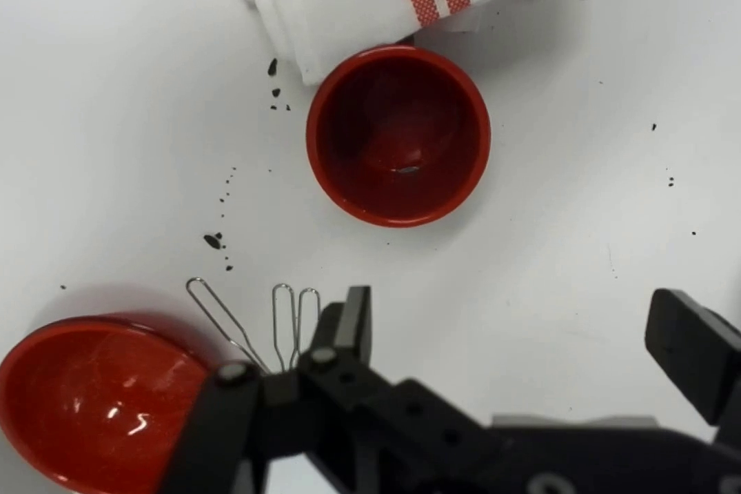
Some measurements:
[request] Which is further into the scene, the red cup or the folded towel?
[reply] The red cup, it's more distant.
